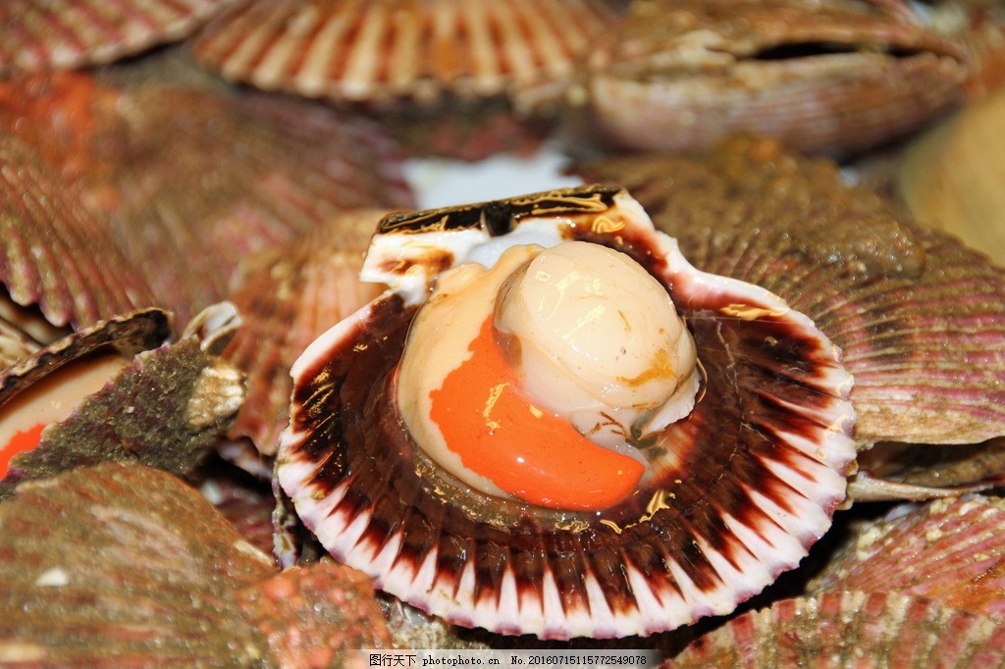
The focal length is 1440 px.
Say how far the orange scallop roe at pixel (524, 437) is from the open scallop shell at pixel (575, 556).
Best guess: 0.7in.
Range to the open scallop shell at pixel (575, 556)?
7.9in, roughly.
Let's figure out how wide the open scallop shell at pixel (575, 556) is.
I'd say 3.2in.
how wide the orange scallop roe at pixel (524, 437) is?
About 0.5in.
